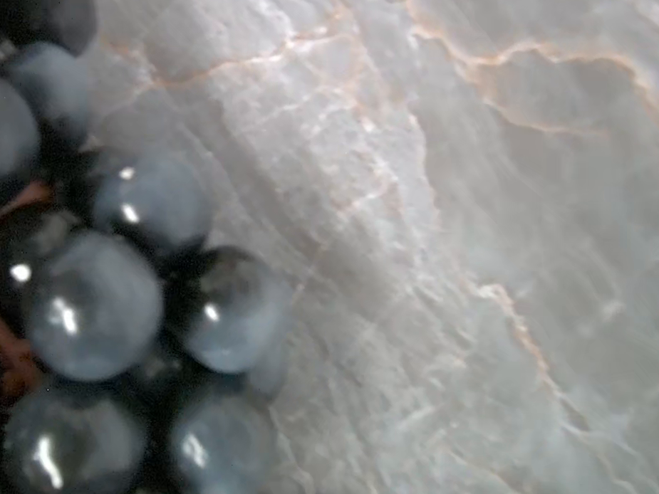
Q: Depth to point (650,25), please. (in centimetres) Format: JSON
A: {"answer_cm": 14.3}
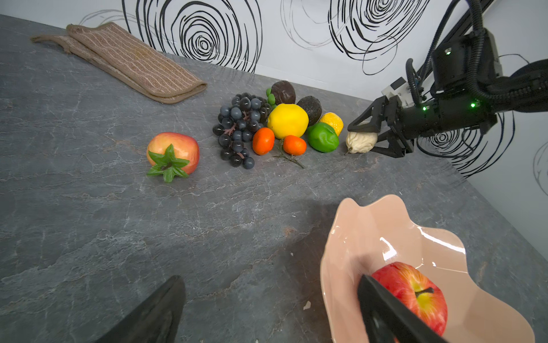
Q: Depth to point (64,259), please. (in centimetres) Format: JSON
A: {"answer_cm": 17.2}
